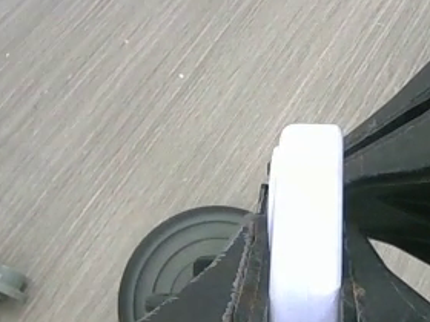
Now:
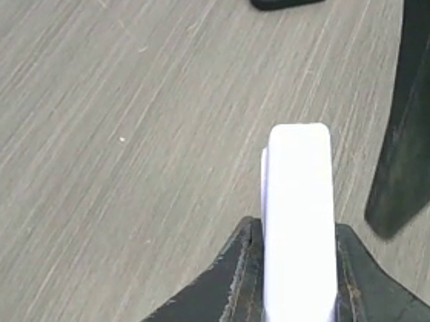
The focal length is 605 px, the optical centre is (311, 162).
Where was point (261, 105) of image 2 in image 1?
[321, 54]
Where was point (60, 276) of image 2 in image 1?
[103, 200]
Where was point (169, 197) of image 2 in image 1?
[213, 138]
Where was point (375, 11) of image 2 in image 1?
out of view
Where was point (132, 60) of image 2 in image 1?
out of view
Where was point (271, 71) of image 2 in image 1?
[339, 19]
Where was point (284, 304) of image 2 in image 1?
moved
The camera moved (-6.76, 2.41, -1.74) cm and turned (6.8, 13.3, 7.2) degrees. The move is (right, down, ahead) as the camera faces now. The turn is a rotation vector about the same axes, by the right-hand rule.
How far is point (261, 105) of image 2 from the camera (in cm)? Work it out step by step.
In image 1: (321, 54)
Lens distortion: small
Corrected for the turn = (321, 54) rotated by (-6.8, -13.3, -7.2) degrees = (170, 134)
Parallax in x = 170 − 261 = -91 px
Pixels from centre = 170 − 311 = -141 px
Depth = (focal length × move right − pixels from centre × move ahead) / parallax = (605 × (-6.76) − (-141) × (-1.74)) / (-91) = (-4089.8 − 245.34) / (-91) = -4335.14 / (-91) = 47.6 cm
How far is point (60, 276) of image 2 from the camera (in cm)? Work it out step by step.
In image 1: (103, 200)
Lens distortion: small
Corrected for the turn = (103, 200) rotated by (-6.8, -13.3, -7.2) degrees = (-64, 321)
Parallax in x = -64 − 60 = -124 px
Pixels from centre = -64 − 311 = -375 px
Depth = (focal length × move right − pixels from centre × move ahead) / parallax = (605 × (-6.76) − (-375) × (-1.74)) / (-124) = (-4089.8 − 652.5) / (-124) = -4742.3 / (-124) = 38.2 cm
